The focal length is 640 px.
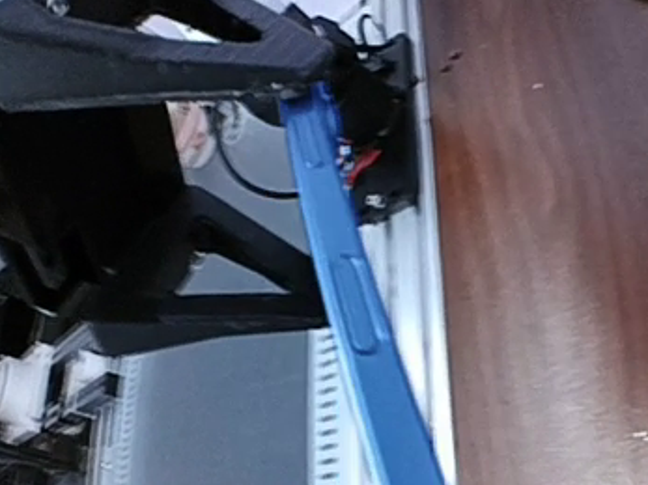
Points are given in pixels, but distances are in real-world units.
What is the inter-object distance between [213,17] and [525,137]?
0.33 metres

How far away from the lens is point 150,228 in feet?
0.68

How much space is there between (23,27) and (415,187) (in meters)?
0.39

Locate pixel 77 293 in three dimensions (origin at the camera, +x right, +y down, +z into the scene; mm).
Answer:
(-77, 15, 188)

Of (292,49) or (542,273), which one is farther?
(542,273)

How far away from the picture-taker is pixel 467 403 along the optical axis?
1.227 feet

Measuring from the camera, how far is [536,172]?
404 mm

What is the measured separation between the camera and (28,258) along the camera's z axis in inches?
6.60

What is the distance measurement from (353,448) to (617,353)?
0.20m

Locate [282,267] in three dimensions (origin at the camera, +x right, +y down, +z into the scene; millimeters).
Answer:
(-12, 8, 192)

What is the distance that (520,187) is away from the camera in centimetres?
40.9

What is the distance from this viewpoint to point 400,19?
613mm

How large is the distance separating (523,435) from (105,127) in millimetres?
276

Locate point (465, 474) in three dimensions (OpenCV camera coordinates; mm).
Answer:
(82, 139, 354)

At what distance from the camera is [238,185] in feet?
2.37

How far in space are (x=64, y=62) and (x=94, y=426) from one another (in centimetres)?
78.9

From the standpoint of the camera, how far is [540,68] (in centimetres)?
43.9

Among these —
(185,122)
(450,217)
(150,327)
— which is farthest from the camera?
(185,122)

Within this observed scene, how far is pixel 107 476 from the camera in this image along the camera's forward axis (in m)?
0.72

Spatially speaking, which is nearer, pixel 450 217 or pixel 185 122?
pixel 450 217

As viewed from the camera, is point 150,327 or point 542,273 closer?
point 150,327

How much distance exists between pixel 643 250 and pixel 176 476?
48.3 cm

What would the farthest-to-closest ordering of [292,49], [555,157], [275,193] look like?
[275,193] → [555,157] → [292,49]
